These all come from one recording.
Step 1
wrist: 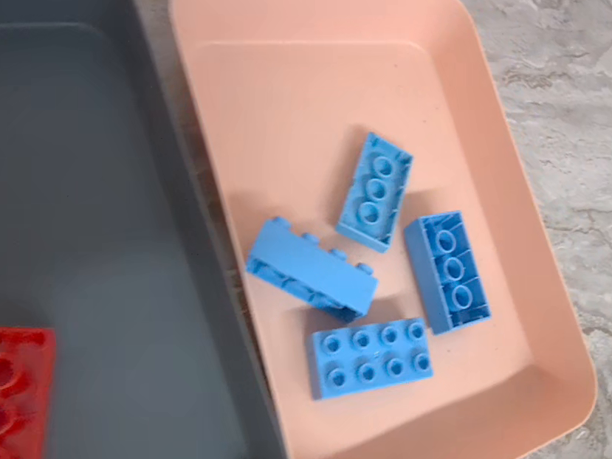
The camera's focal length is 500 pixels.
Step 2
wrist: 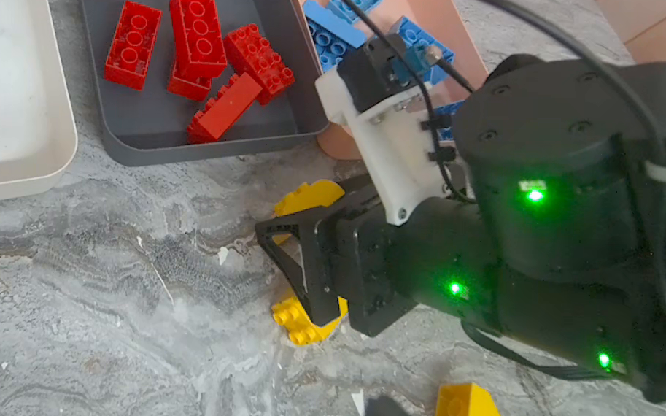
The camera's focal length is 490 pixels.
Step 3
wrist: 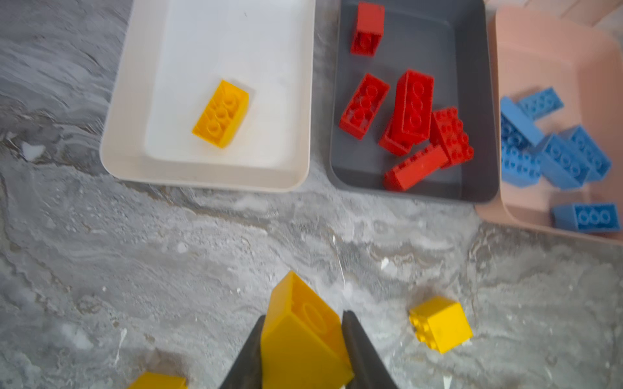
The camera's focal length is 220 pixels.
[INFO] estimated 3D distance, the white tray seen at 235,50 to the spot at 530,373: 48.7 centimeters
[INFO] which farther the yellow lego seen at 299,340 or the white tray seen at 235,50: The white tray
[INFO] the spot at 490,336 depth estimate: 24.4 centimeters
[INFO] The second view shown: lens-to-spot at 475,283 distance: 27.2 centimeters
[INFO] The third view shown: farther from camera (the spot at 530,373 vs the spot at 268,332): The spot at 530,373
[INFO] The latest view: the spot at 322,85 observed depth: 27.5 centimeters
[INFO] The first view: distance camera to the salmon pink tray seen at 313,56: 33.0 centimeters
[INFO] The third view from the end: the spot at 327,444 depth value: 25.1 centimeters
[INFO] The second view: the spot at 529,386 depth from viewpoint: 46.4 centimeters
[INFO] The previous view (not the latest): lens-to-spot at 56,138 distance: 30.2 centimeters
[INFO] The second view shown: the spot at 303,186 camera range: 38.2 centimeters
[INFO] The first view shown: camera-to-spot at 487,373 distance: 28.8 centimeters
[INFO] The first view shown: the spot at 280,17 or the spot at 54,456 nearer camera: The spot at 54,456
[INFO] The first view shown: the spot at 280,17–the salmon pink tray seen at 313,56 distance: 3.0 centimeters
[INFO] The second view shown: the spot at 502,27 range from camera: 64.9 centimeters
